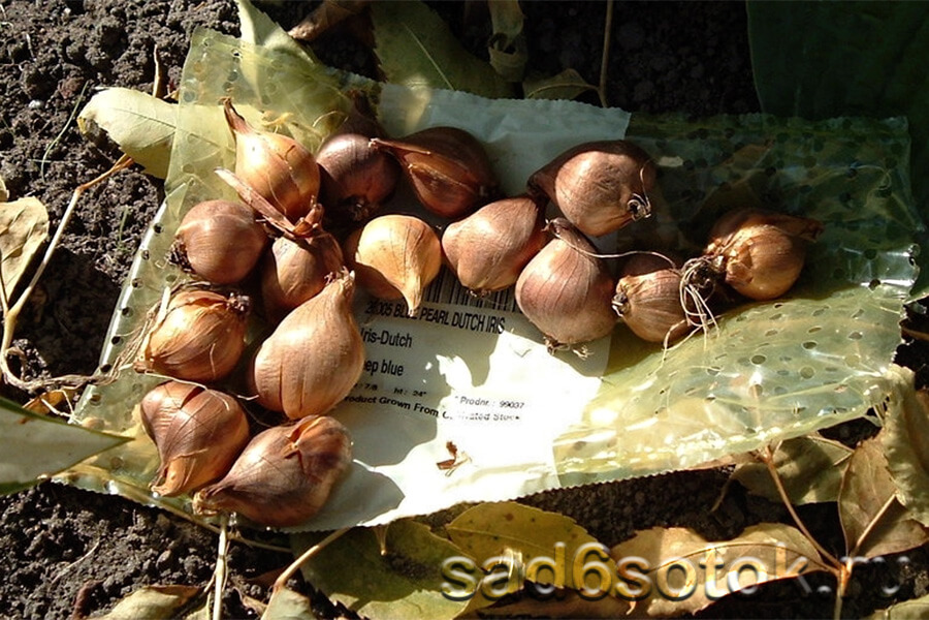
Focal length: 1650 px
Input: How far is the spot at 557,35 from where the picture was taken? Report lengths in centimetres. Digits only.
Output: 44.2
Input: Depth to the dry fallen leaf at 527,540, please. Report lengths in centimetres. Digits only.
Output: 39.6
Input: How far into the scene is the perforated plastic bag at 562,391, counting from the camera? Report lengths in centimetres. Digits only.
Output: 40.8
